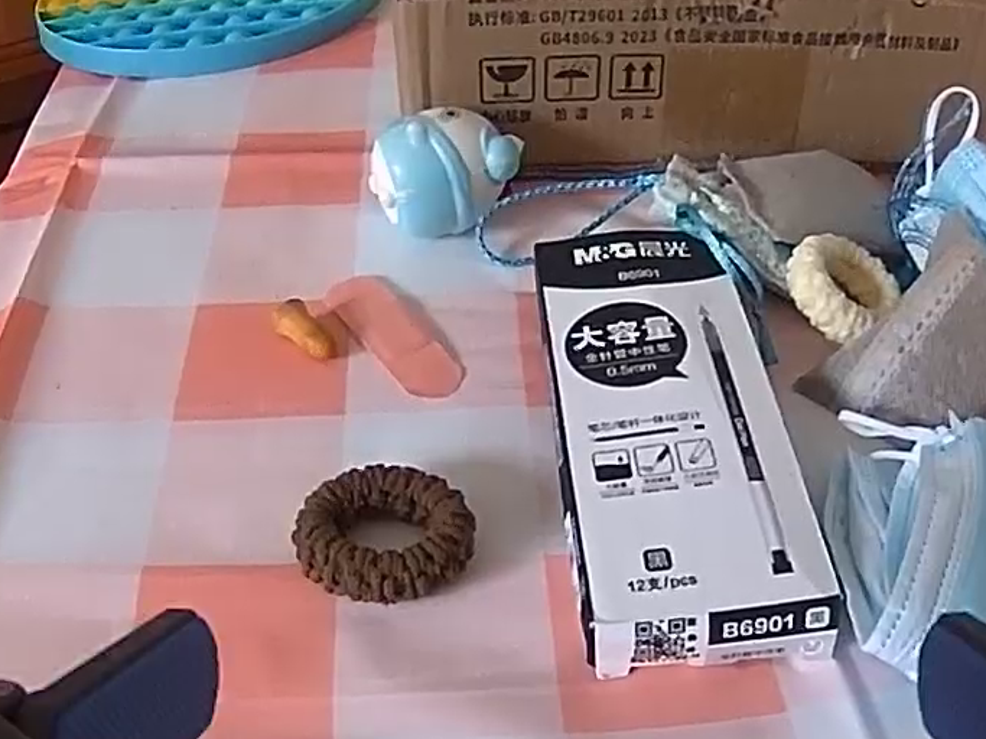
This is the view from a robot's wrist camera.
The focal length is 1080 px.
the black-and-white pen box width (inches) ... 2.5
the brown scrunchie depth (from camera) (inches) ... 11.5
